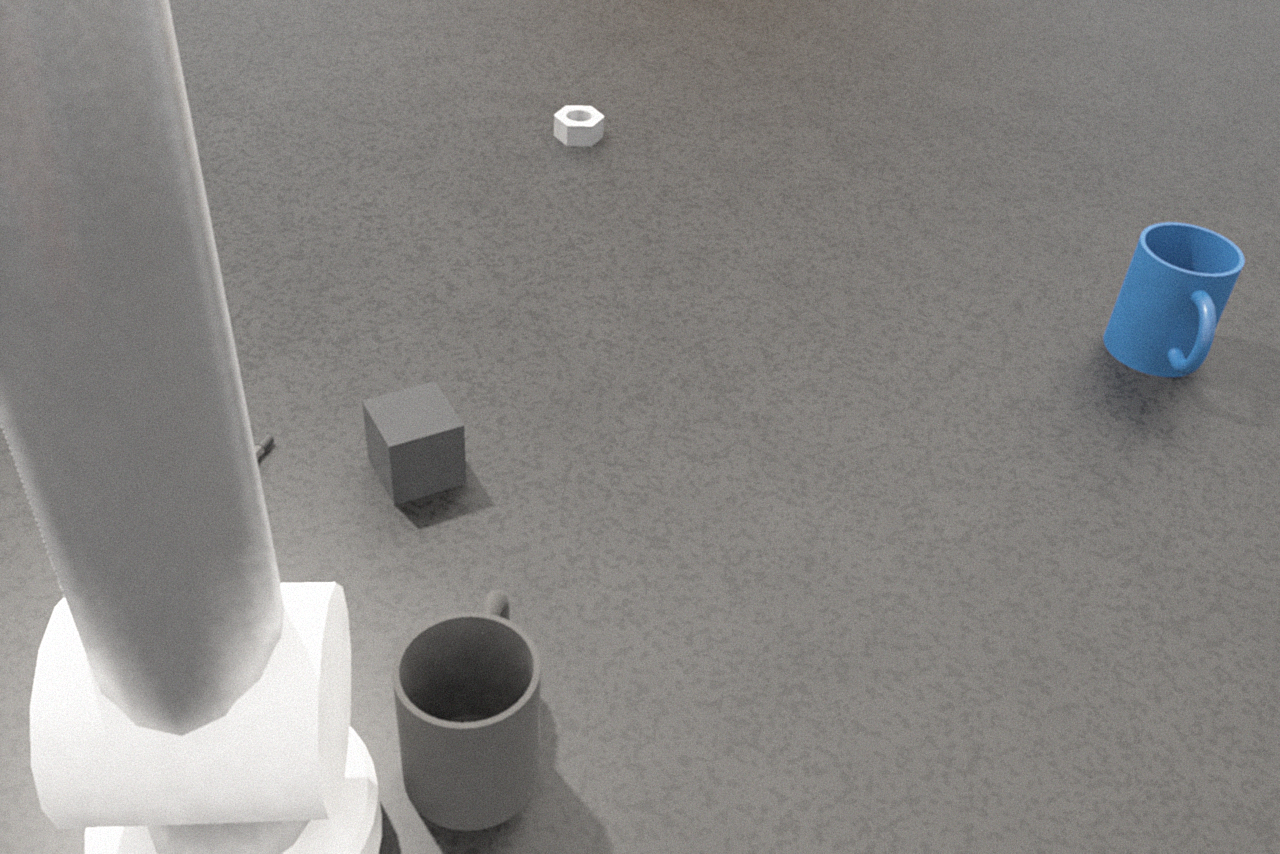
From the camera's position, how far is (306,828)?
54.0 cm

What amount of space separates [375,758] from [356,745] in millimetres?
39

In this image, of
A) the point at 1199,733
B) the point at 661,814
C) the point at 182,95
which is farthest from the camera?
the point at 1199,733

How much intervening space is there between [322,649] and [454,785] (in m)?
0.122

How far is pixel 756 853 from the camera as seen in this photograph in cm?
58.3

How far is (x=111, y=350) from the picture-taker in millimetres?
344

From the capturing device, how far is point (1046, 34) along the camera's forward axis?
54.20 inches

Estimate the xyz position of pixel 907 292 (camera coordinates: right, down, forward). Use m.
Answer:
(0.207, -0.104, 0.960)

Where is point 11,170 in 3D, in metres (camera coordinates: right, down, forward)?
(-0.153, -0.063, 0.303)

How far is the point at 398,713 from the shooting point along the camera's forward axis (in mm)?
555

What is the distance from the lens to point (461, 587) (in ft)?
2.295

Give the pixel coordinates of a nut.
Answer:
[578,126]

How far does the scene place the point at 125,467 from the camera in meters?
0.371

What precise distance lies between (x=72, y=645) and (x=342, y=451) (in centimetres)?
32.6

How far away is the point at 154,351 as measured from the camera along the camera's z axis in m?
0.353

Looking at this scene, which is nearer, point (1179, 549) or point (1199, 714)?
point (1199, 714)

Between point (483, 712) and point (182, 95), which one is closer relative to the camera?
point (182, 95)

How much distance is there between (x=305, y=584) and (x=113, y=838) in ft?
0.479
